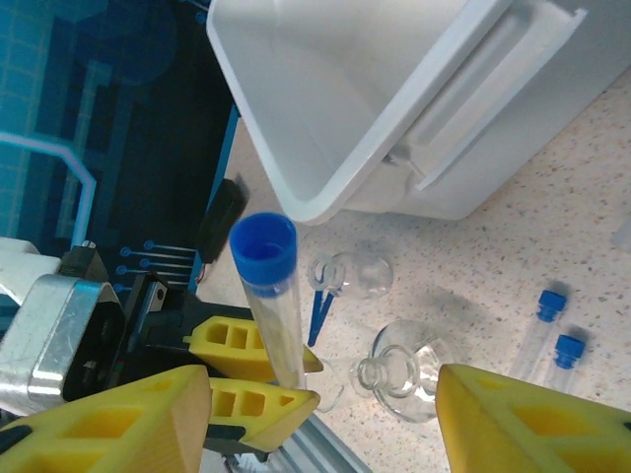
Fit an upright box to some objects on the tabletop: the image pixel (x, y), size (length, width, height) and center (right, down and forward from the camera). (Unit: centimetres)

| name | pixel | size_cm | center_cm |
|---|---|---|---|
| clear glass flask | [354, 275] | [3.9, 3.5, 7.4] | [3.7, 3.7, 37.8] |

